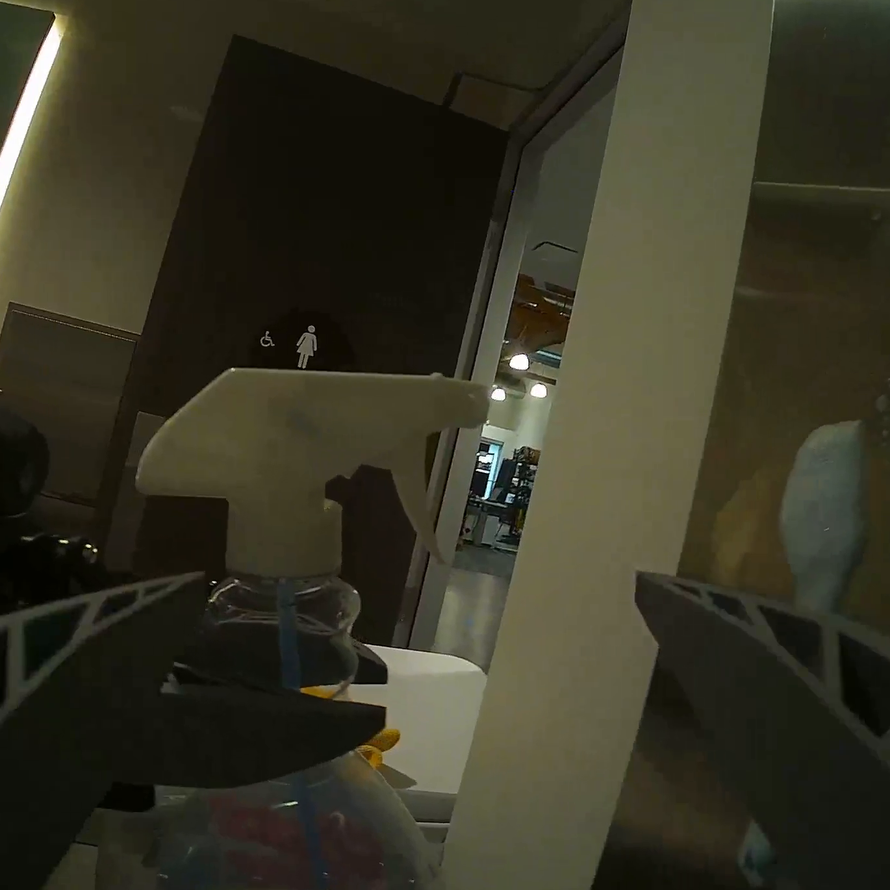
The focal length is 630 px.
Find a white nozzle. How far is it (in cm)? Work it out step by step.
Position in the image: (314, 439)
Edges: (306, 578), (314, 372)
Span in the image = √((314 − 306)² + (578 − 372)²) = 206 px
Real span ≈ 5.8 cm
Distance = focal length × real span / span in the image = 630 × 5.8 / 206 = 17.7 cm
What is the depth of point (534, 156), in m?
2.042
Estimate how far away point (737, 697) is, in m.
0.080
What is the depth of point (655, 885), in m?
0.229
